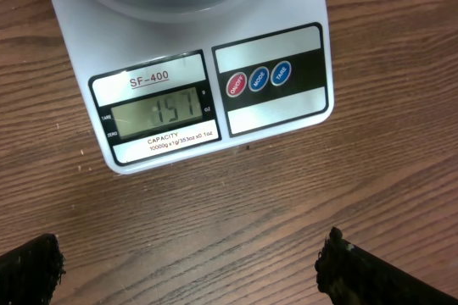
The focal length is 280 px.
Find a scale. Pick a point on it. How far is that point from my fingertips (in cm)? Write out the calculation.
Where the fingertips would meet: at (193, 250), depth ≈ 9.5 cm
Scale: at (85, 51), depth ≈ 15.1 cm
Forward = object depth - fingertip depth = 15.1 - 9.5 = 5.6 cm
Right of the fingertips ≈ -6.1 cm
Down from the fingertips ≈ -9.0 cm
Total distance = √(forward² + right² + down²) = √(5.6² + (-6.1)² + (-9.0)²) = 12.2 cm
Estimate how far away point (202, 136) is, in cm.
17.3
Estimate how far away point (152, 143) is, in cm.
17.0
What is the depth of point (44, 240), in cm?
8.7
